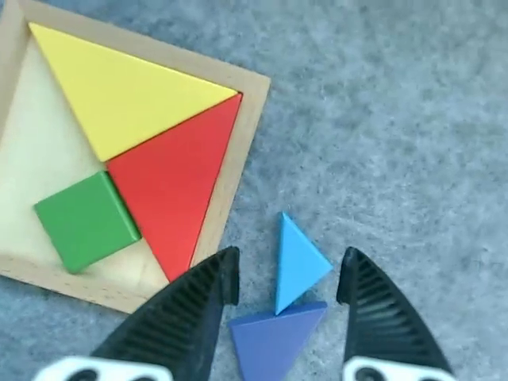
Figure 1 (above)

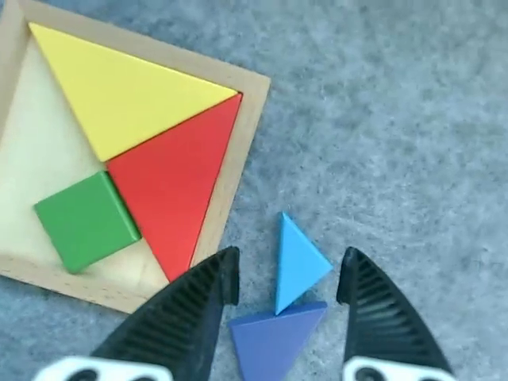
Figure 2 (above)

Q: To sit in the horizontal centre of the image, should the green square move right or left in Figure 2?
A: right
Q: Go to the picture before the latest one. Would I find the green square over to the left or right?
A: left
